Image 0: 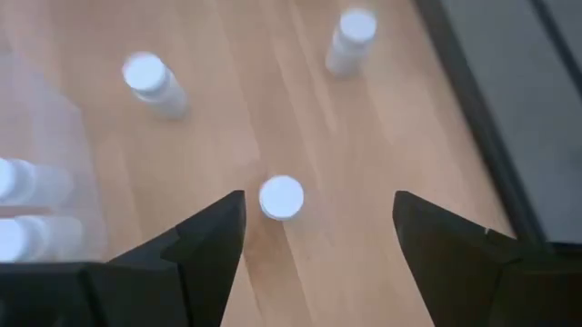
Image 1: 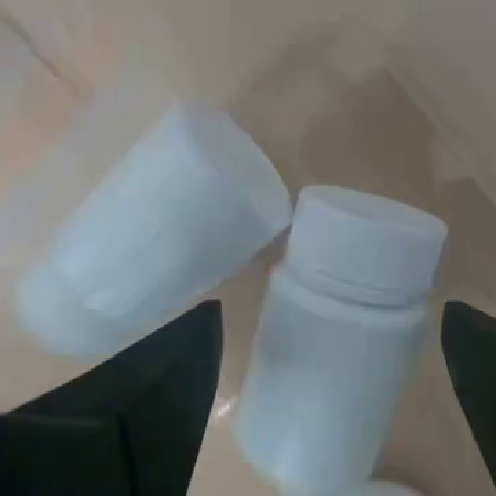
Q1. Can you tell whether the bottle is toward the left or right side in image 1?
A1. right

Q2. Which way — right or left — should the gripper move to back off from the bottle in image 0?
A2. right

